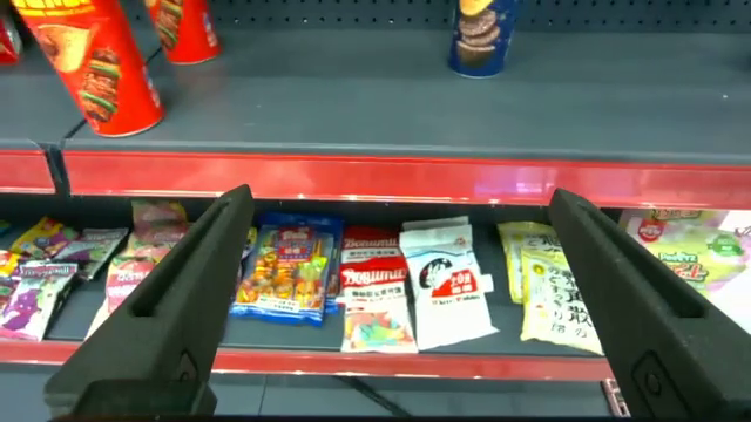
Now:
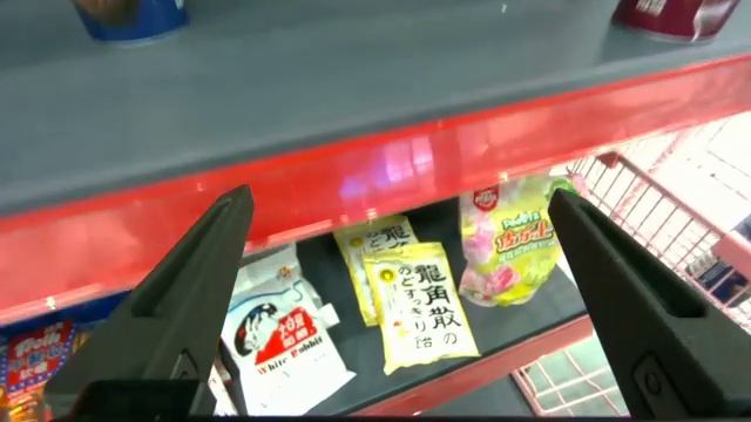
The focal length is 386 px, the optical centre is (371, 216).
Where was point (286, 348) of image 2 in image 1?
[454, 294]
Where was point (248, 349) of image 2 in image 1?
[427, 285]
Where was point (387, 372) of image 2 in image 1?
[523, 338]
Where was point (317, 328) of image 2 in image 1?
[478, 288]
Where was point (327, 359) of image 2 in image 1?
[481, 312]
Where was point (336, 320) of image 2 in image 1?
[491, 288]
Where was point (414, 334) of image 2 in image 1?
[552, 319]
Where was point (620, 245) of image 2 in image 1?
on the gripper
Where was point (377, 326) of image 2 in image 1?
[521, 304]
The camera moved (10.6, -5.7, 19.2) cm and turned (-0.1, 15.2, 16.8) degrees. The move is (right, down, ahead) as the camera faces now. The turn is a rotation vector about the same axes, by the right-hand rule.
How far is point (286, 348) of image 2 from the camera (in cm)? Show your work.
Same point in image 1: (454, 294)
Lens distortion: small
With the camera's turn undone = (454, 294) rotated by (0.1, -15.2, -16.8) degrees = (370, 279)
Disparity in x = 370 - 286 = 84 px
Pixels from centre = 370 - 371 = -1 px
Depth = (focal length * move right - pixels from centre * move ahead) / disparity = (386 * 10.6 - (-1) * 19.2) / 84 = (4091.6 - (-19.2)) / 84 = 4110.8 / 84 = 48.9 cm
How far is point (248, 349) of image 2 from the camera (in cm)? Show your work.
Same point in image 1: (427, 285)
Lens distortion: small
With the camera's turn undone = (427, 285) rotated by (0.1, -15.2, -16.8) degrees = (343, 280)
Disparity in x = 343 - 248 = 95 px
Pixels from centre = 343 - 371 = -28 px
Depth = (focal length * move right - pixels from centre * move ahead) / disparity = (386 * 10.6 - (-28) * 19.2) / 95 = (4091.6 - (-537.6)) / 95 = 4629.2 / 95 = 48.7 cm
